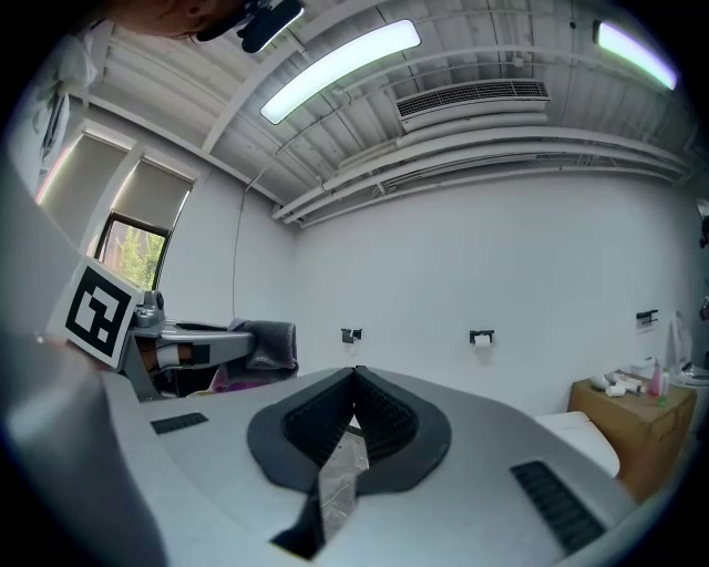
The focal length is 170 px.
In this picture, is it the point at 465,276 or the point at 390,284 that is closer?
the point at 465,276

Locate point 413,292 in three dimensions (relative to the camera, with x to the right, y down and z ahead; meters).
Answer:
(0.504, 0.061, 1.401)

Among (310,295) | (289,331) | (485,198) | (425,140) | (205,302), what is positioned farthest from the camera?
(310,295)

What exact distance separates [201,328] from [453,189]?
76.73 inches

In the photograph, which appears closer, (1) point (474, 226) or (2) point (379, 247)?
(1) point (474, 226)

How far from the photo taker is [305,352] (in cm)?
188.5

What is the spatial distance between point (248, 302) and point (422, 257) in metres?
1.917

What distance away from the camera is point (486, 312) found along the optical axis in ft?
3.497

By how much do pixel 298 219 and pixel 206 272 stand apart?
1.431m

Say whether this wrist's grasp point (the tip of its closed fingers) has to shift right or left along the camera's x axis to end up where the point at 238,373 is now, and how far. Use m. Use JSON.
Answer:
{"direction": "left", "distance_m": 0.136}

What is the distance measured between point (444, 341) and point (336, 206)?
2.014 m

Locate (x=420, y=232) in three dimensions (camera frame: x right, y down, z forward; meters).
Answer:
(0.611, -0.507, 1.477)

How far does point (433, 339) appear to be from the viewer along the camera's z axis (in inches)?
48.58

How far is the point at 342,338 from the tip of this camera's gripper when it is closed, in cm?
152.7

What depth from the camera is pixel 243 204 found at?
5.732 ft

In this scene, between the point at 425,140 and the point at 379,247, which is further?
the point at 379,247

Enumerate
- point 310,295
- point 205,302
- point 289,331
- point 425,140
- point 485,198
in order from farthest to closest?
point 310,295
point 205,302
point 485,198
point 425,140
point 289,331

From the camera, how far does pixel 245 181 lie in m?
1.586

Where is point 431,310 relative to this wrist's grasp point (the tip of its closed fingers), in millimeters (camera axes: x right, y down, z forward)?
(629, 150, 1186)

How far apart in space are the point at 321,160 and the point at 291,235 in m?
1.160

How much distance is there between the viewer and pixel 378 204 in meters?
1.800

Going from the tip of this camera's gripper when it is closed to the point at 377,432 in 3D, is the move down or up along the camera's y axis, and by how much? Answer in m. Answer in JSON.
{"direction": "down", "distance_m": 0.030}

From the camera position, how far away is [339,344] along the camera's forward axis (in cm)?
167.3

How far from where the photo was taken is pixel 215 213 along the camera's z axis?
145.4cm

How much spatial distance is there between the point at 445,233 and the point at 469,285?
50.4 centimetres

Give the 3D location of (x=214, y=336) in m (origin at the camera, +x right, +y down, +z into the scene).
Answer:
(-0.141, 0.050, 0.134)

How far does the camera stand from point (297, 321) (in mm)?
2058
